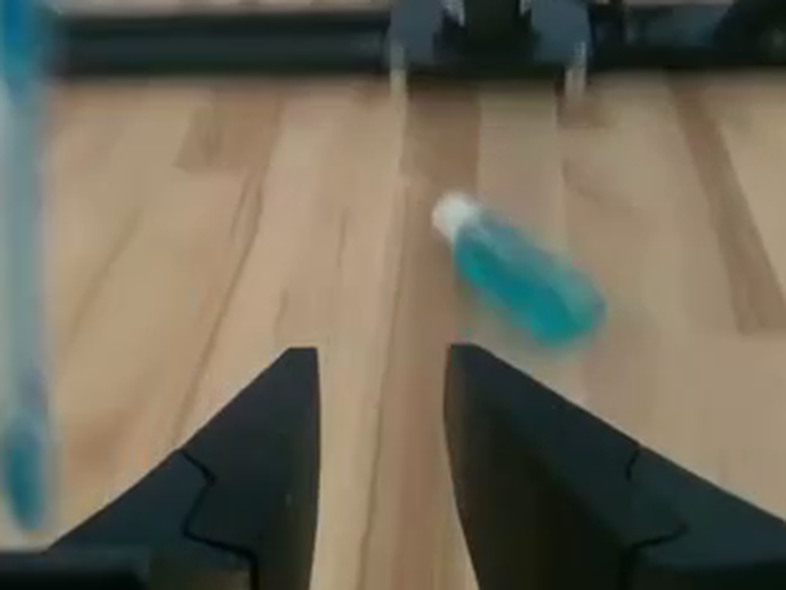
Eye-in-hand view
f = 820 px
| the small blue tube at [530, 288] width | 3.3 cm |
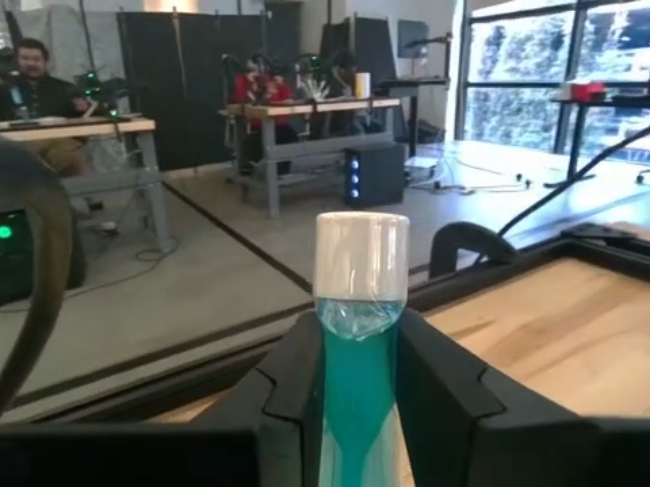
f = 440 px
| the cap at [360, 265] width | 2.0 cm |
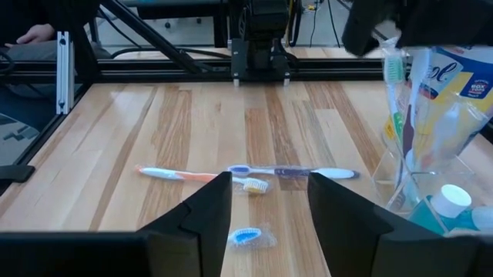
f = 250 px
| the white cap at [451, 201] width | 2.9 cm |
